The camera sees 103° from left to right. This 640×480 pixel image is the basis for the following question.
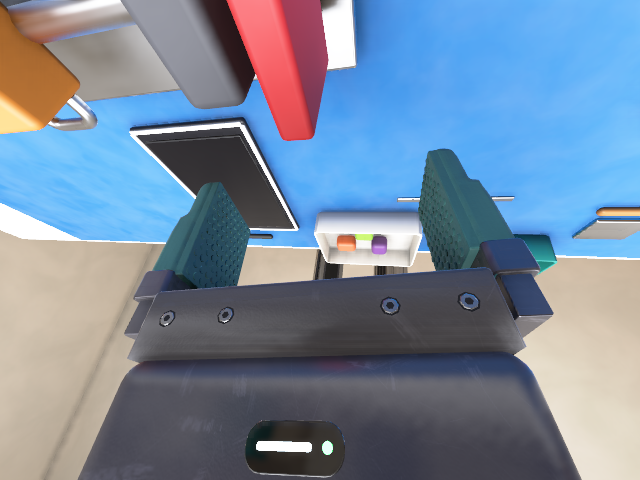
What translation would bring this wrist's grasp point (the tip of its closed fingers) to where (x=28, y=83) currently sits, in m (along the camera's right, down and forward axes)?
(-0.155, -0.060, 0.004)

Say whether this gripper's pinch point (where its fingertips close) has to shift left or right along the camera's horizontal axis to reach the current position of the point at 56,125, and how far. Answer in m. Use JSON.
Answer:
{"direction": "left", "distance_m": 0.184}

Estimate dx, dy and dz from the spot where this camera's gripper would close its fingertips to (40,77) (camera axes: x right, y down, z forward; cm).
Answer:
(-15.4, -6.7, 0.8)

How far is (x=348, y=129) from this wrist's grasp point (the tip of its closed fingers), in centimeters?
13.1

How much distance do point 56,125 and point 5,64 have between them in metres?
0.057

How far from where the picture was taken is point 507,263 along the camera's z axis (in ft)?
0.223

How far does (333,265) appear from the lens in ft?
2.811

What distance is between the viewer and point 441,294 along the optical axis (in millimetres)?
61

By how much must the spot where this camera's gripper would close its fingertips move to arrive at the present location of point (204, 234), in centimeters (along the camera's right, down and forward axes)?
(-5.0, 2.0, -2.5)

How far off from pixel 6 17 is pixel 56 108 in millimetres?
40

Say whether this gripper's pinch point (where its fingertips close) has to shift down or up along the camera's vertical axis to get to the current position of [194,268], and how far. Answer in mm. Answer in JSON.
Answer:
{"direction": "down", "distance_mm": 33}

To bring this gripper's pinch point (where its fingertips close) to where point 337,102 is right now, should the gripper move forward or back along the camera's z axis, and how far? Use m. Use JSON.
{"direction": "forward", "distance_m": 0.080}

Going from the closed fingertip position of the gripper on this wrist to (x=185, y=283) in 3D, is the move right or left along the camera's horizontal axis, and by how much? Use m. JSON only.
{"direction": "left", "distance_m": 0.053}

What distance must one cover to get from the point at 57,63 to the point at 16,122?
4.1 centimetres

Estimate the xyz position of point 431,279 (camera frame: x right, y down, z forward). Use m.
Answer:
(0.028, 0.010, 0.064)

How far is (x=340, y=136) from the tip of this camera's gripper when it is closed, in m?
0.134

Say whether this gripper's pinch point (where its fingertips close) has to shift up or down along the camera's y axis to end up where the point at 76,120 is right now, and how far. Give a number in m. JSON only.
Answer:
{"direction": "up", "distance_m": 0.059}

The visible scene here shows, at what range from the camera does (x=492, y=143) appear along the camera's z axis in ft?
0.739

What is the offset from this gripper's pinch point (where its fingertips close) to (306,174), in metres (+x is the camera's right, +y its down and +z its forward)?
(-0.018, -0.054, 0.163)

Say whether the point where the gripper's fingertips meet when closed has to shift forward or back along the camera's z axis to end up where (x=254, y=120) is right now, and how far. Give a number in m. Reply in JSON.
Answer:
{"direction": "forward", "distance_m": 0.106}
